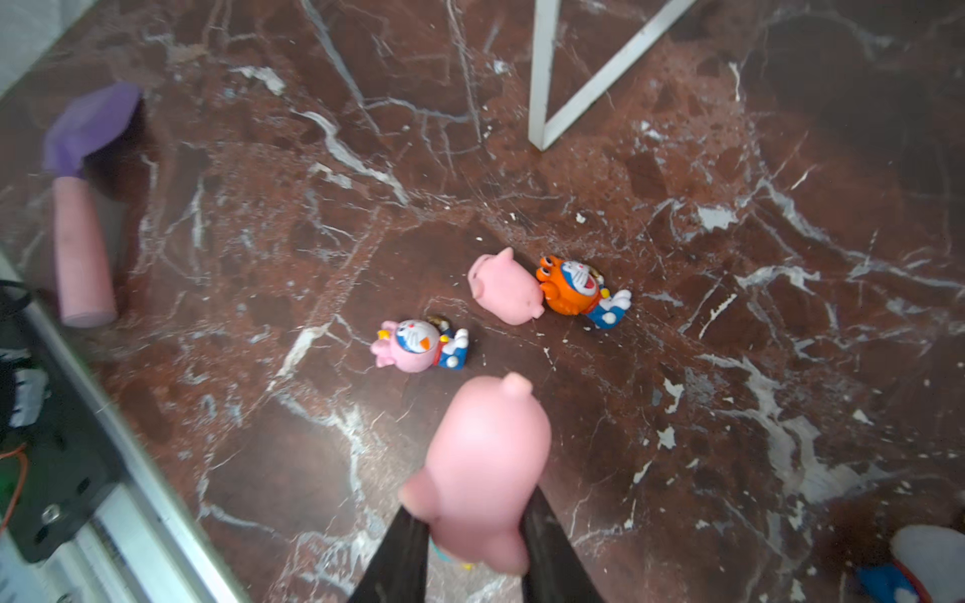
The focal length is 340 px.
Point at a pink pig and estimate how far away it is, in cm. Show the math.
Position in the image: (470, 491)
Edges: (426, 457), (539, 478)
Apparent span = sqrt((539 - 426)^2 + (478 - 457)^2) = 115 px
True span ≈ 2.8 cm
Distance = focal length * true span / apparent span = 340 * 2.8 / 115 = 8.3 cm
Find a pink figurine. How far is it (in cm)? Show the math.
Position in the image: (507, 292)
Edges: (479, 256), (529, 320)
Apparent span = sqrt((529 - 479)^2 + (320 - 256)^2) = 81 px
True span ≈ 4.5 cm
Distance = focal length * true span / apparent span = 340 * 4.5 / 81 = 18.9 cm
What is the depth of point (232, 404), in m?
0.222
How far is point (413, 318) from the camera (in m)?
0.217
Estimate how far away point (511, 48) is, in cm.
24.8
